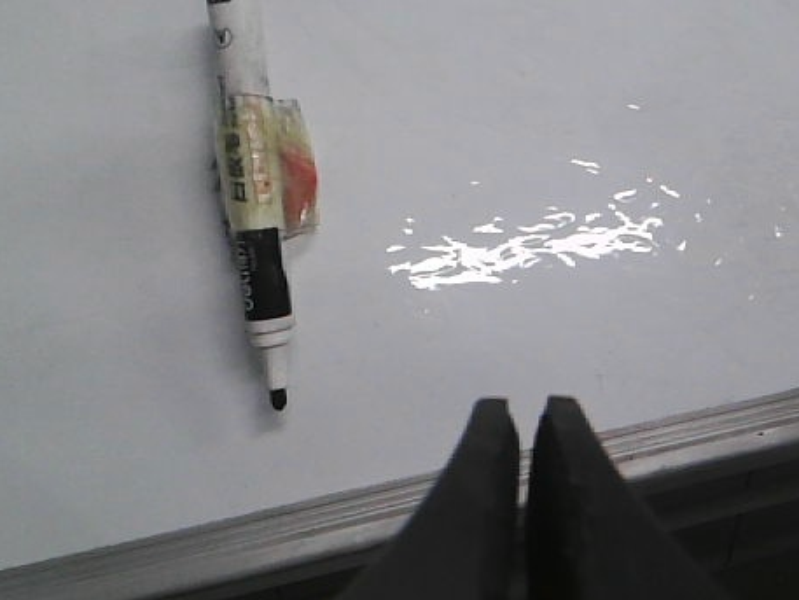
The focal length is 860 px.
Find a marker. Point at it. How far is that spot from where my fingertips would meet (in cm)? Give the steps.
Where the fingertips would meet: at (522, 460), depth: about 11.6 cm
Marker: at (247, 146), depth: about 25.4 cm
Ahead = object depth - fingertip depth = 25.4 - 11.6 = 13.8 cm
Right of the fingertips: about -8.1 cm
Down from the fingertips: about -5.3 cm
Distance = sqrt(ahead^2 + right^2 + down^2) = sqrt(13.8^2 + (-8.1)^2 + (-5.3)^2) = 16.9 cm
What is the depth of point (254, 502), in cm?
28.0
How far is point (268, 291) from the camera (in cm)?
26.0
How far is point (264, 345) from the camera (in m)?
0.262
